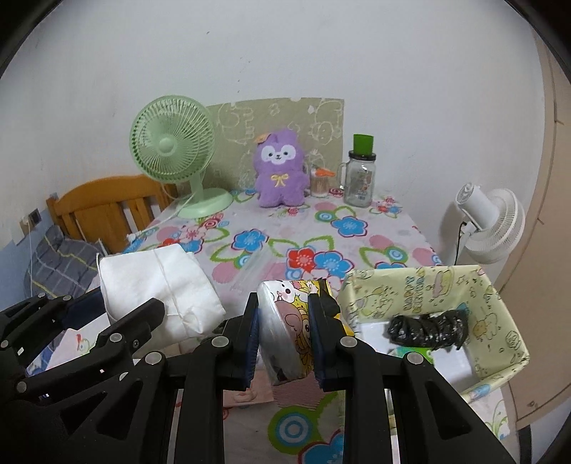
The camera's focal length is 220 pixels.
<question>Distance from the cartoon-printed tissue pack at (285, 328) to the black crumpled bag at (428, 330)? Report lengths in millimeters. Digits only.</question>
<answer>209</answer>
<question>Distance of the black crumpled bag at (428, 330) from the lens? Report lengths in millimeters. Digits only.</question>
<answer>202</answer>
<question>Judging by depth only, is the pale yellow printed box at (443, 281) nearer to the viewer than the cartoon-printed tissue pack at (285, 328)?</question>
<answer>No</answer>
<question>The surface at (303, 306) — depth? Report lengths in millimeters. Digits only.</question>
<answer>108</answer>
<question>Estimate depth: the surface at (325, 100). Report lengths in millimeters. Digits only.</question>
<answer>521</answer>
